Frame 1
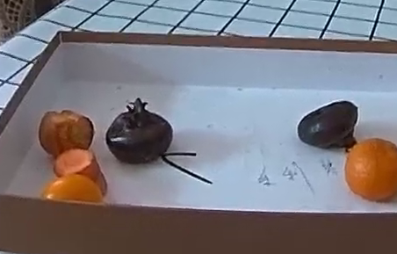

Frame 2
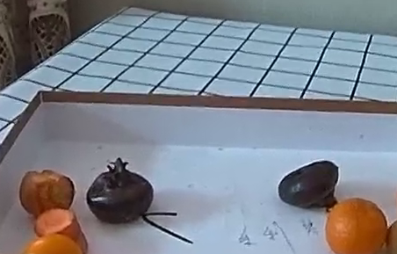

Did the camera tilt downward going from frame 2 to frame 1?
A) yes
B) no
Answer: A
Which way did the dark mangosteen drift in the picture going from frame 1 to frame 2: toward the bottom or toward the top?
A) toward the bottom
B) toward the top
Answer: A
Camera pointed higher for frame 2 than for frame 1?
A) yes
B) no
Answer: A
